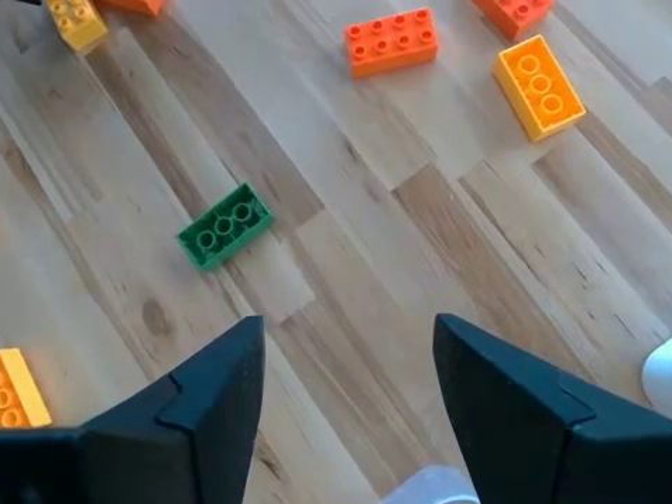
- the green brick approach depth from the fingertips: 0.222 m
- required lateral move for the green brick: Left
